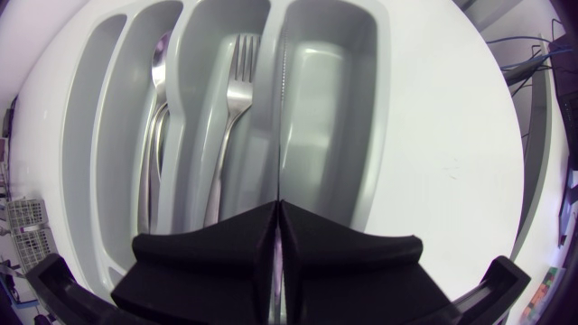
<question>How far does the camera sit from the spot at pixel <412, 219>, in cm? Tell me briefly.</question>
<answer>Estimated at 14.2 centimeters.</answer>
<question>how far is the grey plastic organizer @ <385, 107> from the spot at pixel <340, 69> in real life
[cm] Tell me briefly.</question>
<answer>About 6.8 centimeters, straight-line.</answer>
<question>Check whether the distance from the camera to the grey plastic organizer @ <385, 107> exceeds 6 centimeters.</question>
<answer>yes</answer>
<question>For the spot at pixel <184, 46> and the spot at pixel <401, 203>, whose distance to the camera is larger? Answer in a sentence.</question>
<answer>The spot at pixel <401, 203> is further.</answer>
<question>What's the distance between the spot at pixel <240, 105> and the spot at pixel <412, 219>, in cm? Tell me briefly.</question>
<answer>Roughly 16.7 centimeters in a straight line.</answer>
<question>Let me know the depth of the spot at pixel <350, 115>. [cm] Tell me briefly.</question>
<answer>Somewhere near 13.5 centimeters.</answer>
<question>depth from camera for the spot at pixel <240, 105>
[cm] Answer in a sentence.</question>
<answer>That's 14.1 centimeters.</answer>
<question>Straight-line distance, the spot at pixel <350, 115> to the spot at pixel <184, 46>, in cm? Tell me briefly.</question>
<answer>Straight line: 12.0 centimeters.</answer>
